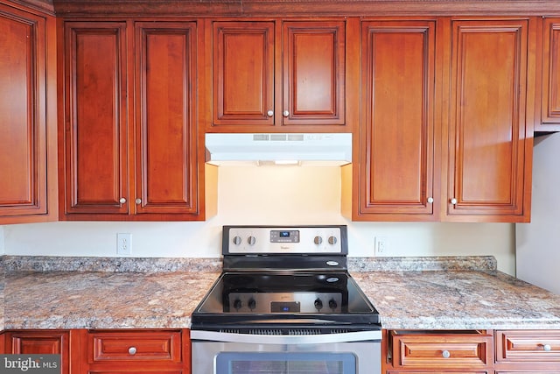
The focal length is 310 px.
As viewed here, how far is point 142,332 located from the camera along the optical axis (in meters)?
1.20

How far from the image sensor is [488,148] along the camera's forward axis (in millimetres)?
1485

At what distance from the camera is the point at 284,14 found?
149 centimetres

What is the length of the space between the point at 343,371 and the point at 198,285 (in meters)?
0.78

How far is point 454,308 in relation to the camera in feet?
4.13

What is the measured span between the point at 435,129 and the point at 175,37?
134cm

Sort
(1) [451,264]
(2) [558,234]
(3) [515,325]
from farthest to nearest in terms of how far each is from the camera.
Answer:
(1) [451,264] > (2) [558,234] > (3) [515,325]

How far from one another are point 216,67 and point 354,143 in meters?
0.77

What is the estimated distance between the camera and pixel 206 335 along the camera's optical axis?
1.18 meters

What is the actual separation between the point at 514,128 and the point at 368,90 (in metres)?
0.72

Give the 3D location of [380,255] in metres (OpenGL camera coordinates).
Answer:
(0.60, -0.41, -1.83)

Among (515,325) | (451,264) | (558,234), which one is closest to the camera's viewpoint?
(515,325)

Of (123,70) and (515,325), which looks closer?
(515,325)

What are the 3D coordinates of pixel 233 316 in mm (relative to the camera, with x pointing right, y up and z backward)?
(-184, -509, -1202)

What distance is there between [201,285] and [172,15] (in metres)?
1.34

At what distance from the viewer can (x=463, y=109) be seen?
4.87 ft

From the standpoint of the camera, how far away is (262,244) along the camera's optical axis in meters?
1.78

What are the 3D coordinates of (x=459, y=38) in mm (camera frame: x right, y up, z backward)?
(872, 717, -1483)

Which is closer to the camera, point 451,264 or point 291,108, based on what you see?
point 291,108

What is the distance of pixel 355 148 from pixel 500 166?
2.32ft

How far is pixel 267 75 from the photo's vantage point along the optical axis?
149 centimetres

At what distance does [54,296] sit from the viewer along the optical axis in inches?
54.5

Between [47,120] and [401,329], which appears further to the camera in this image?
[47,120]
